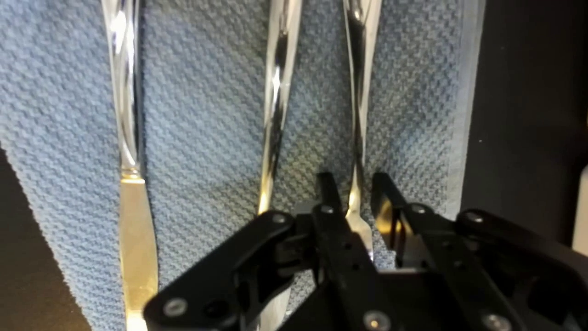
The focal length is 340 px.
Tell me the distance between the camera and the spot at <294, 221>. A rough figure will do.

120 mm

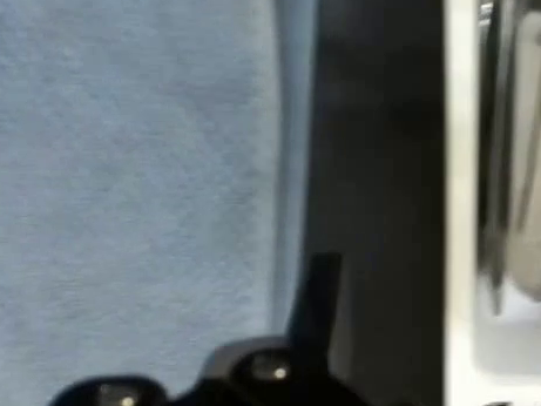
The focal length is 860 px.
Tell me the distance between the camera and the spot at <140, 35>. A rough figure will do.

288 mm

